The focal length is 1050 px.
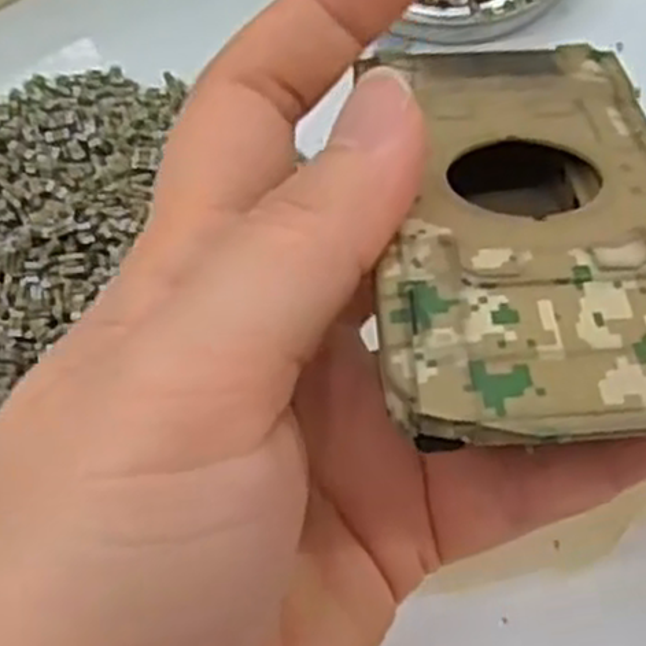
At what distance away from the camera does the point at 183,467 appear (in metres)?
0.13

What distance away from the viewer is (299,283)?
0.14 m

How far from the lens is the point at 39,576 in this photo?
12.8 centimetres

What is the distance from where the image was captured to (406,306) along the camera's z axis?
5.50 inches

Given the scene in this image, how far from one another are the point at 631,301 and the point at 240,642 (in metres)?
0.07

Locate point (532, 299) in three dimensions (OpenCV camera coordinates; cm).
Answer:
(2.8, -0.3, 14.0)

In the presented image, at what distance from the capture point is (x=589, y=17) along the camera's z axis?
283 millimetres

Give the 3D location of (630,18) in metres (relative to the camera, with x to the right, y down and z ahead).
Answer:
(0.085, -0.084, 0.283)

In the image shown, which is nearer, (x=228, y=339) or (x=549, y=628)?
(x=228, y=339)

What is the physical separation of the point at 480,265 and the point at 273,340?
0.03m

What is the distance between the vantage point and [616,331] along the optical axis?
0.443ft

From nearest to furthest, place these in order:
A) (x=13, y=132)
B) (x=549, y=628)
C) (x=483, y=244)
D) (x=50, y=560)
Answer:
(x=50, y=560)
(x=483, y=244)
(x=549, y=628)
(x=13, y=132)

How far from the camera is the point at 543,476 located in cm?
16.2

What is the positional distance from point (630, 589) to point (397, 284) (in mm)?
119

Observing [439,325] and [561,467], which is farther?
[561,467]

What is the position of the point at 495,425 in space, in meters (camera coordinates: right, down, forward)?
(0.021, 0.013, 0.126)

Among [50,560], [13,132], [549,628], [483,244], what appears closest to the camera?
[50,560]

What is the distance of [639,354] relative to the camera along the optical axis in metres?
0.13

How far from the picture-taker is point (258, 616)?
0.445 feet
